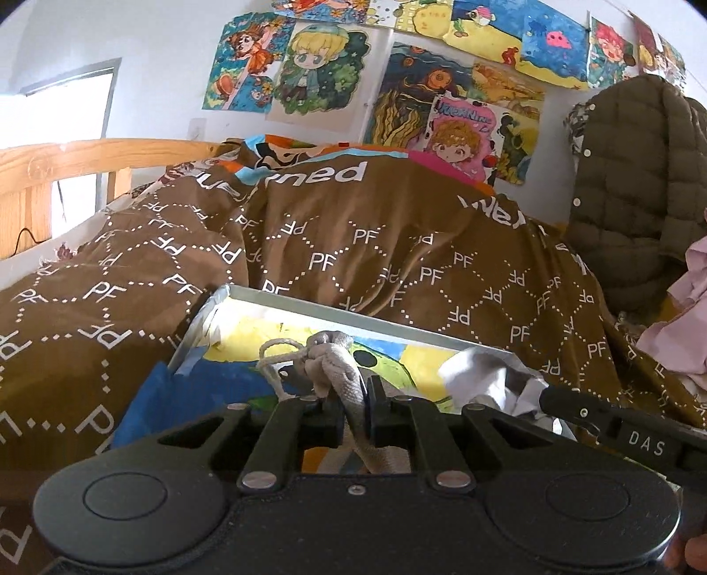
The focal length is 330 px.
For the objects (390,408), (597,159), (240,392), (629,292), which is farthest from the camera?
(597,159)

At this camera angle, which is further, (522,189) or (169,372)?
(522,189)

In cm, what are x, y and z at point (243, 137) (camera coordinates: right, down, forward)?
(-36.0, -52.7, 90.2)

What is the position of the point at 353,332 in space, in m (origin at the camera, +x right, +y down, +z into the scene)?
(-0.004, 0.029, 0.344)

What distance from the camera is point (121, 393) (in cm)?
15.7

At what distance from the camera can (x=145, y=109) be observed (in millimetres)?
854

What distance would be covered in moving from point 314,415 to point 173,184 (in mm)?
512

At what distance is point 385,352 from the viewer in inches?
13.57

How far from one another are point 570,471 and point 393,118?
1.004 metres

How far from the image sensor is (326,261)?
412 millimetres

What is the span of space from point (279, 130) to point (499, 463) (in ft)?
3.425

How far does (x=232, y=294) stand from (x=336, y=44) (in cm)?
91.5

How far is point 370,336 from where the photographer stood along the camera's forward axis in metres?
0.349

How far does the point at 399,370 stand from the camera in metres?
0.332

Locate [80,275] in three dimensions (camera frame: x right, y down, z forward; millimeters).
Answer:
(-255, -28, 223)

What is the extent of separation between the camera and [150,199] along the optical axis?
39.7cm

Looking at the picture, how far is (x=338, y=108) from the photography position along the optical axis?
0.861 meters

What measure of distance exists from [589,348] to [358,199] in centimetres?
42.8

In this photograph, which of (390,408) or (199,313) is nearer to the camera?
(390,408)

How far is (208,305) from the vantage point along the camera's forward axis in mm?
268

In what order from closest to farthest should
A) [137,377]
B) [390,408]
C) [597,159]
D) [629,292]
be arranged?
[390,408] < [137,377] < [629,292] < [597,159]

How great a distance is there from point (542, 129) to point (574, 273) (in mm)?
641

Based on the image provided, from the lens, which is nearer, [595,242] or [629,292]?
[629,292]
